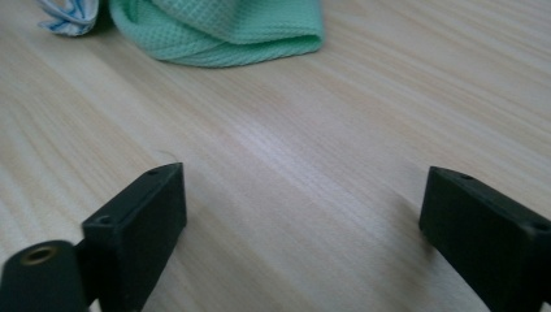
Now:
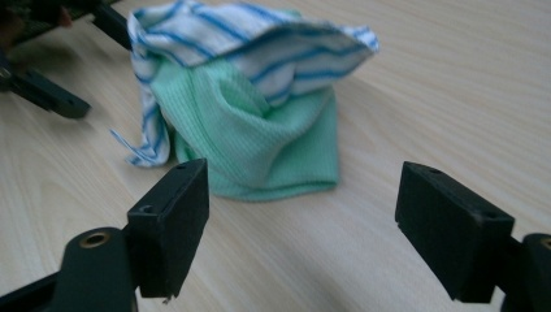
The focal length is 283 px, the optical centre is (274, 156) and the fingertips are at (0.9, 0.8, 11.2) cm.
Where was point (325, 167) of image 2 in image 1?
[306, 17]
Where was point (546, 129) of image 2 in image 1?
out of view
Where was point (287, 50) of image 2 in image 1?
out of view
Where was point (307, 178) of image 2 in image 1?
[284, 30]
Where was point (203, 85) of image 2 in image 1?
out of view
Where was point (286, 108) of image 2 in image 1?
out of view
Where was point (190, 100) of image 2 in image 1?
out of view
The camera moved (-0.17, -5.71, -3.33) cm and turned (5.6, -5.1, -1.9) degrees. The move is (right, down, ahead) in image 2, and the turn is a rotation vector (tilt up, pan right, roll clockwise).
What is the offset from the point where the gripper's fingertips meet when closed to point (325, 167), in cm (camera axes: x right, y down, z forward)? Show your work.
Match in image 1: (306, 17)
Lens distortion: small
Corrected for the turn = (306, 17) rotated by (-5.6, 5.1, 1.9) degrees = (334, 50)
Shift in y = 50 − 167 = -117 px
Pixels from centre = 50 − 156 = -106 px
Depth = (focal length × move down − pixels from centre × move ahead) ÷ shift = (283 × (-5.71) − (-106) × (-3.33)) ÷ (-117) = (-1615.93 − 352.98) ÷ (-117) = -1968.91 ÷ (-117) = 16.8 cm
Right of the camera = (x − centre x) × depth ÷ focal length = (325 − 274) × 16.8 ÷ 283 = 3.0 cm
Down from the camera = (y − centre y) × depth ÷ focal length = (167 − 156) × 16.8 ÷ 283 = 0.7 cm
From the fingertips = (right, down, depth) − fingertips = (3.0, 0.7, 16.8) − (0.9, 0.8, 11.2) = (2.1, -0.1, 5.6) cm
Between the fingers? no
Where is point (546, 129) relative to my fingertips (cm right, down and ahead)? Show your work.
Match in image 1: out of view, so can't triangulate
Estimated depth ≈ 19.0 cm
Right of the camera ≈ 18.4 cm
Down from the camera ≈ -1.9 cm
From the fingertips = (right, down, depth) − fingertips = (18.4, -1.9, 19.0) − (0.9, 0.8, 11.2) = (17.5, -2.7, 7.8) cm
Between the fingers? no
